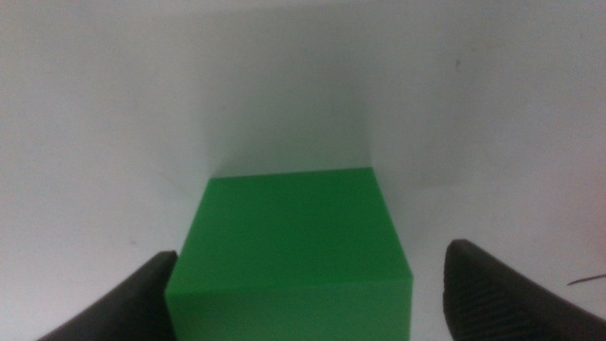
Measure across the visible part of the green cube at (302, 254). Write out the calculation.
Actual span ≈ 4.9 cm
Endpoints: (181, 254), (402, 254)
Apparent span = 402 − 181 = 221 px
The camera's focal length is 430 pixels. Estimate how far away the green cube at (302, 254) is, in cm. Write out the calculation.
Depth = focal length × actual span / apparent span = 430 × 4.9 / 221 = 9.5 cm
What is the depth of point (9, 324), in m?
0.147
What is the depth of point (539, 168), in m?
0.131
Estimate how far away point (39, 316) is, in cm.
14.6
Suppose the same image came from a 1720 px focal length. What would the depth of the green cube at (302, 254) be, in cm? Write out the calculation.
Depth = focal length × actual span / apparent span = 1720 × 4.9 / 221 = 38.1 cm
